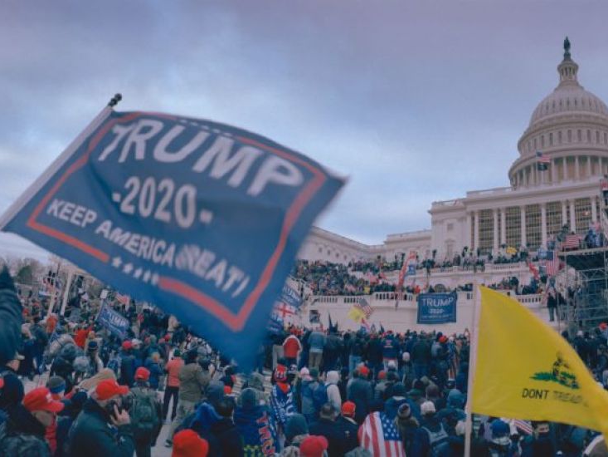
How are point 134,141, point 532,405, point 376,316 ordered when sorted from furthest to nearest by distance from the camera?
point 376,316
point 532,405
point 134,141

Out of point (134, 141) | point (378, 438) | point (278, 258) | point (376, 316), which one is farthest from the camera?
point (376, 316)

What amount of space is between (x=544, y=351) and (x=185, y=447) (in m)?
2.89

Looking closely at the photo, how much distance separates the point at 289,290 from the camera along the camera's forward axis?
693 inches

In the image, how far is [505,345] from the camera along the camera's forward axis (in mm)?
4974

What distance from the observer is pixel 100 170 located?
405 cm

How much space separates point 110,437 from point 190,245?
7.09 ft

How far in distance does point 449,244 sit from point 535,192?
12.2m

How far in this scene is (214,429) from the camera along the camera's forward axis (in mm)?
5673

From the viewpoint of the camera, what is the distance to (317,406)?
31.4 feet

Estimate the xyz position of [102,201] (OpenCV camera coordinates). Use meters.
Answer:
(-1.22, -0.16, 3.98)

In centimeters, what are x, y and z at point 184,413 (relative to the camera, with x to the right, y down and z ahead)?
(-186, 291, 1014)

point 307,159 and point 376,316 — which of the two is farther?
point 376,316

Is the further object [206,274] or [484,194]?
[484,194]

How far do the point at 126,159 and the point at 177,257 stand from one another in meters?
0.82

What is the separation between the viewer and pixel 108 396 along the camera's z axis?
191 inches

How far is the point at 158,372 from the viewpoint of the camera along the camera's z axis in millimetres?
12864

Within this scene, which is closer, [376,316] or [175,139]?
[175,139]

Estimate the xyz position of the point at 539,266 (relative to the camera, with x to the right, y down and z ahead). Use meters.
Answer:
(14.56, 2.34, 37.67)

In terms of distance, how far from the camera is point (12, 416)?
14.6ft

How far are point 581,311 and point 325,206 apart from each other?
2965 cm

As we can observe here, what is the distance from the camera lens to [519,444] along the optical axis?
7.68 metres

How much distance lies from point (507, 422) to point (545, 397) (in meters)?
3.37
